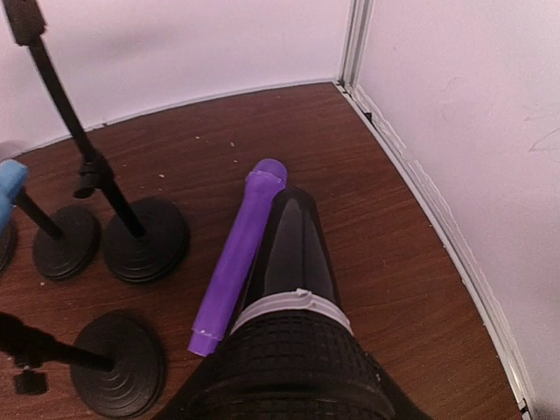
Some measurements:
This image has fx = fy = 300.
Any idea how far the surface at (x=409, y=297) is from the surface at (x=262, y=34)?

Somewhere around 467 mm.

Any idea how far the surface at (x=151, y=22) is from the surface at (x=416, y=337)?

Somewhere around 566 mm.

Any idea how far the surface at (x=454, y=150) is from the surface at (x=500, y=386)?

Somewhere around 318 mm.

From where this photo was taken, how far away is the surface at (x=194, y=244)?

Roughly 332 mm from the viewpoint.

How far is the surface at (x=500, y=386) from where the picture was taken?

Depth: 236 mm.

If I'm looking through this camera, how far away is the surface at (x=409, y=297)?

It's about 303 mm away.

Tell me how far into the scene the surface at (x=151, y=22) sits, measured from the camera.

374 mm, roughly.

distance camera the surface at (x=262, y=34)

Estimated at 457 mm.

